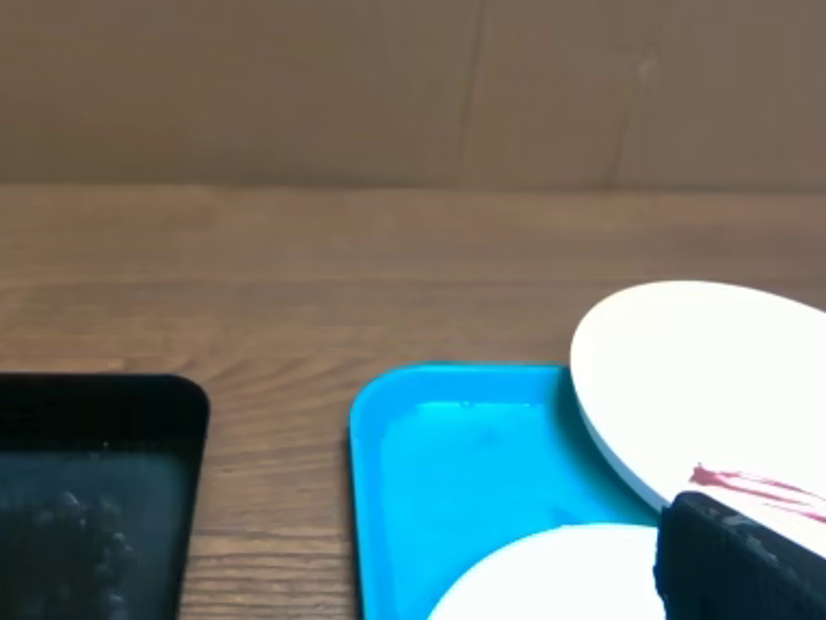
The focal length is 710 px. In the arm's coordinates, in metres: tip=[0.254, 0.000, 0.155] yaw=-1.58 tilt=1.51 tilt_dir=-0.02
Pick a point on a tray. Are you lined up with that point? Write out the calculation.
Tray: pixel (457, 450)
Where the gripper would land if lowered vertically: below the image
Gap right in the image ~ 0.076 m
Gap up in the image ~ 0.188 m
Image right, in the arm's axes = (cos(yaw), sin(yaw)) = (cos(-1.58), sin(-1.58)) = (-0.009, -1.000)
Image up, in the arm's axes = (-sin(yaw), cos(yaw)) = (1.000, -0.009)
Move = gap right * image right + gap up * image up = 0.076 * (-0.009, -1.000) + 0.188 * (1.000, -0.009) = (0.187, -0.078) m
New position = tip + move = (0.254, 0.000) + (0.187, -0.078) = (0.441, -0.078) m
Distance to move = sqrt(0.187**2 + (-0.078)**2) = 0.203 m
Lined up (within 0.02 m)? 0.203 >= 0.02, so no
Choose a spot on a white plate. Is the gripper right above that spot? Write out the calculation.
White plate: pixel (770, 405)
Where the gripper would land if lowered vertically: below the image
Gap right in the image ~ 0.248 m
Gap up in the image ~ 0.219 m
Image right, in the arm's axes = (cos(yaw), sin(yaw)) = (cos(-1.58), sin(-1.58)) = (-0.009, -1.000)
Image up, in the arm's axes = (-sin(yaw), cos(yaw)) = (1.000, -0.009)
Move = gap right * image right + gap up * image up = 0.248 * (-0.009, -1.000) + 0.219 * (1.000, -0.009) = (0.217, -0.250) m
New position = tip + move = (0.254, 0.000) + (0.217, -0.250) = (0.471, -0.250) m
Distance to move = sqrt(0.217**2 + (-0.250)**2) = 0.331 m
Lined up (within 0.02 m)? 0.331 >= 0.02, so no
